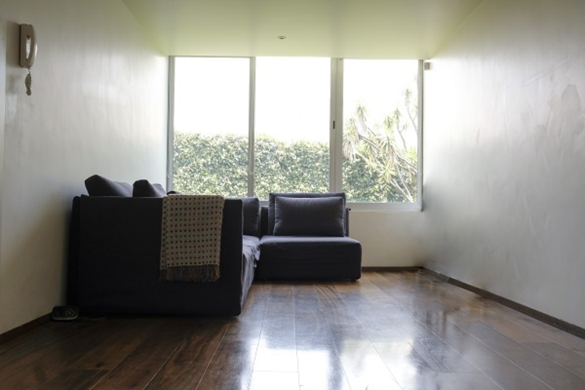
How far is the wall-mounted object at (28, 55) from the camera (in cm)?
298.6
